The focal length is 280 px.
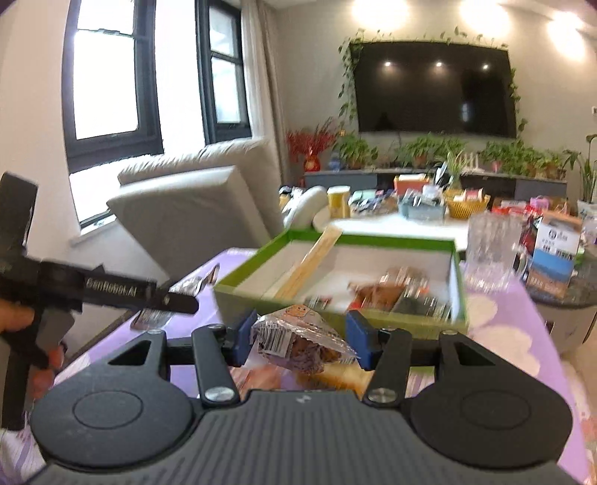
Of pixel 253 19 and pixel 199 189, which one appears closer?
pixel 199 189

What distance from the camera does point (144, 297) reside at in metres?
0.157

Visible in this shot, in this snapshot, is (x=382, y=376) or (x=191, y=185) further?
(x=191, y=185)

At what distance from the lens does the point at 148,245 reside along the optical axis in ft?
3.048

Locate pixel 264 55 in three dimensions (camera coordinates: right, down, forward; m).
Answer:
(-0.347, -1.816, 2.150)

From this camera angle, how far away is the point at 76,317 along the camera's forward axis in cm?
89.6

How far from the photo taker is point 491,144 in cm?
199.5

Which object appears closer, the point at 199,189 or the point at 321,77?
the point at 199,189

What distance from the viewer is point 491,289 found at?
0.334 metres

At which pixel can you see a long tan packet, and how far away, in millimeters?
(307,267), 400 millimeters

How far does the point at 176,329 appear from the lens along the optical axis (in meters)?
0.342

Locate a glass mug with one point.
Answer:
[492, 254]

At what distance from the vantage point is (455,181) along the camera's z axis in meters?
1.132

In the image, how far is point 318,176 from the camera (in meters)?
2.480

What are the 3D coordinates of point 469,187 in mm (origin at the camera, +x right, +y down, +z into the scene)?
(1475, -532, 2078)

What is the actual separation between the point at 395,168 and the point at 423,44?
4.161ft

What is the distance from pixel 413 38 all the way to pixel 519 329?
2.691 metres

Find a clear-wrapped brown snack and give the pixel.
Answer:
[302, 341]

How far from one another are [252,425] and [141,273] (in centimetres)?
149.1

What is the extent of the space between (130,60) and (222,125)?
3.211ft
